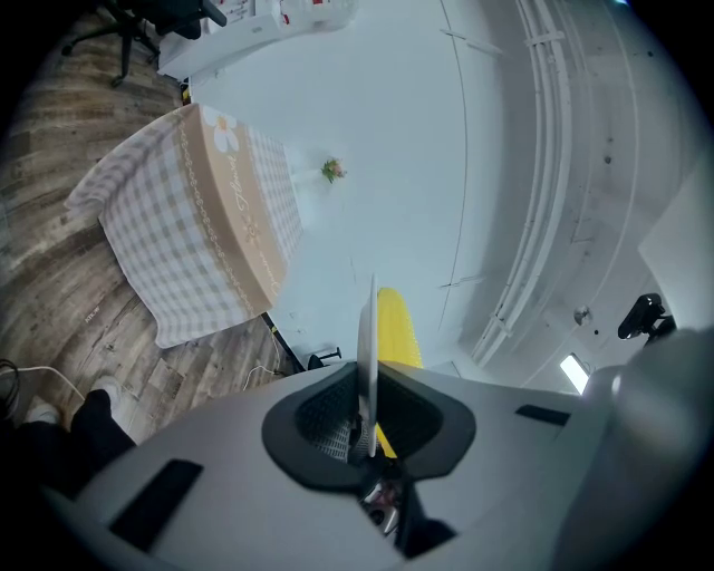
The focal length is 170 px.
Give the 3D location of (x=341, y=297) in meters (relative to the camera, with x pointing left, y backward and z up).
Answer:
(0.173, -1.536, -0.147)

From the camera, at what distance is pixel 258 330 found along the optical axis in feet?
4.648

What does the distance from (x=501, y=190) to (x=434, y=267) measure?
0.960 metres

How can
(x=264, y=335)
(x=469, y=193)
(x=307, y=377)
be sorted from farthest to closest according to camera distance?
(x=264, y=335) → (x=469, y=193) → (x=307, y=377)

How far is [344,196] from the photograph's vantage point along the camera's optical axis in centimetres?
109.3

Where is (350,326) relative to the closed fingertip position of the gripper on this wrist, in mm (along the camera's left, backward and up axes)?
(112, -1639, -425)

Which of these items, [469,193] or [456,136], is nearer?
[456,136]

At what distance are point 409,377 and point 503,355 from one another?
280.0 cm

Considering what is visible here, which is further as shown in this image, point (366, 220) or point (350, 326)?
point (350, 326)

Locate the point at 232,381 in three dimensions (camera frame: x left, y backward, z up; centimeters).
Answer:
(93.2, -94.0, -73.5)

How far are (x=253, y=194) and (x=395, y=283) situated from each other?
4.279 feet

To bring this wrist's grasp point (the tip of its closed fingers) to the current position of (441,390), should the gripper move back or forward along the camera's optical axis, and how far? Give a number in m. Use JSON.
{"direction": "back", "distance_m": 0.046}

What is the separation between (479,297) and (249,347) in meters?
2.505

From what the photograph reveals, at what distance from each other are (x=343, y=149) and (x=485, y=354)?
270.6 centimetres

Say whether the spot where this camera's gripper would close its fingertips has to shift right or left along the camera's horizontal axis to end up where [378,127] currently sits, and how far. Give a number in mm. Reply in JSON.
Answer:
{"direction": "right", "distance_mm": 108}

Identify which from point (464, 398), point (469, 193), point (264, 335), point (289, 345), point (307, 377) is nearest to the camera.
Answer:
point (464, 398)

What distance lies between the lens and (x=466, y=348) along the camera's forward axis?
218.0cm

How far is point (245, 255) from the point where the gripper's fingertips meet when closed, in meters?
0.440

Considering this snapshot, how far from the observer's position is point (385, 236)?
4.220 feet

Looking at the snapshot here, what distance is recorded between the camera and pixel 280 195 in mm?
711

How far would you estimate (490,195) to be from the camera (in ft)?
3.792

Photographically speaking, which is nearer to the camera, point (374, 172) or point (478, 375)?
point (374, 172)

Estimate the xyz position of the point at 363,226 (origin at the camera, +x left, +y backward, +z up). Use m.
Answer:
(-0.019, -1.225, 0.410)

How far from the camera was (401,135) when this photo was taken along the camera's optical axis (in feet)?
2.918

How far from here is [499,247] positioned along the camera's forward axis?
1460 mm

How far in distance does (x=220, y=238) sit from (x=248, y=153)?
316 mm

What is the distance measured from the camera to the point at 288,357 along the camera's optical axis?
6.098ft
